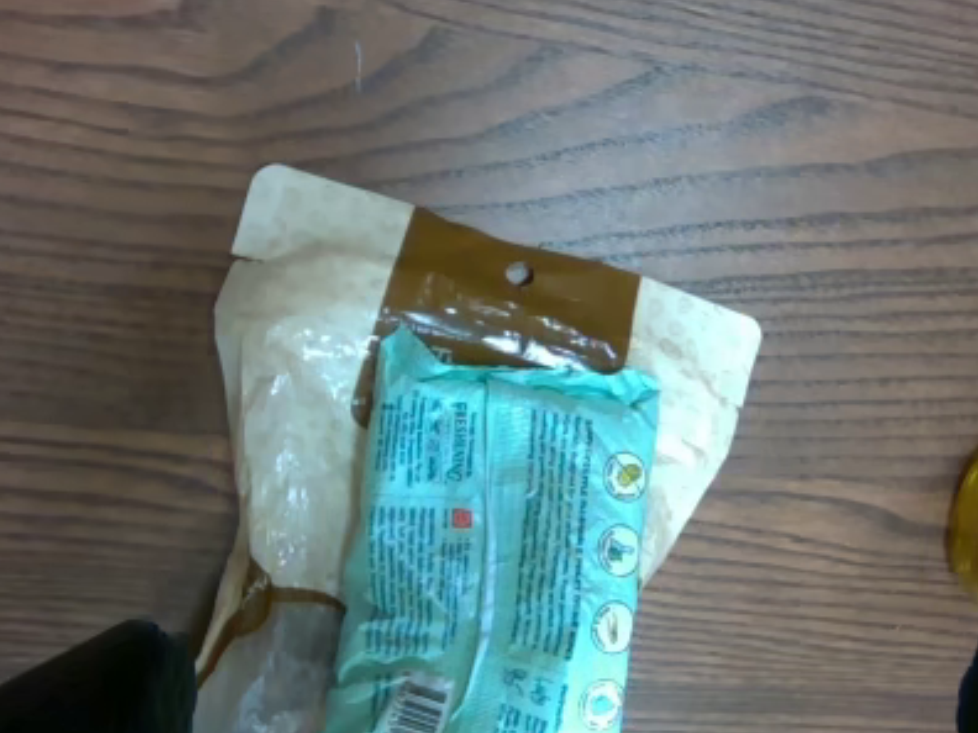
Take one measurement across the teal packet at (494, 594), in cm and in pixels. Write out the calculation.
True span ~ 7.3 cm
Edge pixels: (345, 577), (632, 610)
Span in the image = sqrt((632 - 345)**2 + (610 - 577)**2) = 289 px
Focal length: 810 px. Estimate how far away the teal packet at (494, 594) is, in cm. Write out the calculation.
Distance from the camera = focal length * true span / span in the image = 810 * 7.3 / 289 = 20.5 cm
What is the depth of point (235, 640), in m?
0.21
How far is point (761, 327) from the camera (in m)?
0.25
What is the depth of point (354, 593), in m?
0.20
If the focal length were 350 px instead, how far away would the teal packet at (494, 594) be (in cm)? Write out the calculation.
Distance from the camera = focal length * true span / span in the image = 350 * 7.3 / 289 = 8.8 cm
